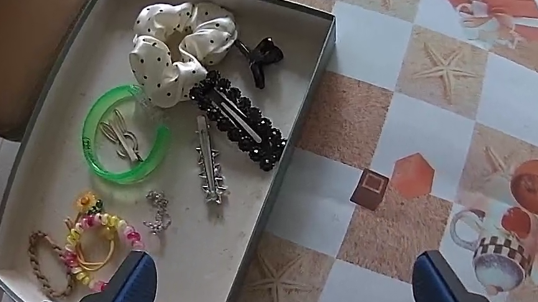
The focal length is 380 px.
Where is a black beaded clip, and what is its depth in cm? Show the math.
Pixel: (225, 106)
Opposite edges: (200, 82), (279, 158)
Size in pixels = √((279 − 200)² + (158 − 82)²) = 110 px
True size ≈ 7.8 cm
Depth = focal length × true size / size in pixels = 380 × 7.8 / 110 = 26.9 cm
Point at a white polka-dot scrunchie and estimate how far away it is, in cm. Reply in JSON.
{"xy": [208, 30], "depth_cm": 27.3}
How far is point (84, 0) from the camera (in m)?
0.49
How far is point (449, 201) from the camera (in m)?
0.25
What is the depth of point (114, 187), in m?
0.28
